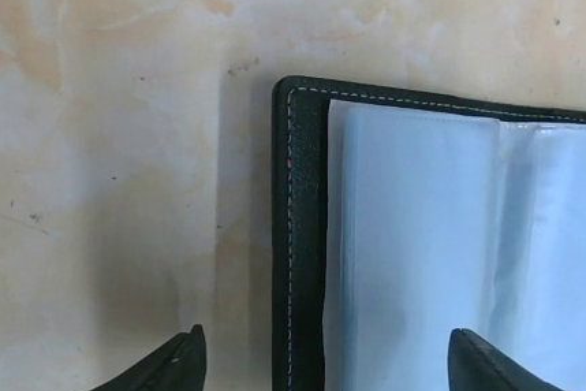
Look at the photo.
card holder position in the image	(501, 268)
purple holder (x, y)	no purple holder in this image
